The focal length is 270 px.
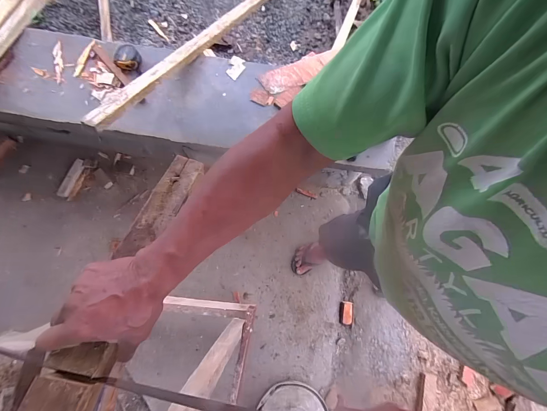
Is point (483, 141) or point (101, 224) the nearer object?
point (483, 141)

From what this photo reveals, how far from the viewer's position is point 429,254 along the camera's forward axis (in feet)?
0.861

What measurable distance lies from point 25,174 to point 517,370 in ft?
6.149

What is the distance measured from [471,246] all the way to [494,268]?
0.022 metres

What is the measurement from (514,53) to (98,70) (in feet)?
3.803

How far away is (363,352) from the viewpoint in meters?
1.216

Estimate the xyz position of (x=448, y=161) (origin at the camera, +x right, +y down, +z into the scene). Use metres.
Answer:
(0.131, -0.033, 0.199)

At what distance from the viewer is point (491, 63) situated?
0.146m

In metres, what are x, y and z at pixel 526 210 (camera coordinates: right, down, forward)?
(0.160, 0.003, 0.168)

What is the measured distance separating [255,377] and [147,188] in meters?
1.031

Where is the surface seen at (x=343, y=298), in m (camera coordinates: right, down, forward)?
(0.336, 0.443, 1.267)

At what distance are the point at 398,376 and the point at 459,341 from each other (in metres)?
1.177

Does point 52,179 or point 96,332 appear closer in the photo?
point 96,332

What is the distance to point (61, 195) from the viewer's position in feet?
4.241

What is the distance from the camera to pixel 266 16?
1426mm

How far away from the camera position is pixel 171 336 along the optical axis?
1.210 meters

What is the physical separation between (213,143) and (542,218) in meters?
0.892

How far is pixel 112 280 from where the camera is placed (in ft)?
0.913

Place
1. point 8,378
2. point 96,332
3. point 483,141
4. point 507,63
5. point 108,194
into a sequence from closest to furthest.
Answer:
point 507,63 < point 483,141 < point 96,332 < point 8,378 < point 108,194

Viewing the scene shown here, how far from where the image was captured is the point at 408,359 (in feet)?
3.935

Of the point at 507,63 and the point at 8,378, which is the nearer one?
the point at 507,63

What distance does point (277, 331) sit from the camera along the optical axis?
3.966 feet

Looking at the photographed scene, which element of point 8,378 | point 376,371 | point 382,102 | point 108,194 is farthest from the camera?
point 108,194
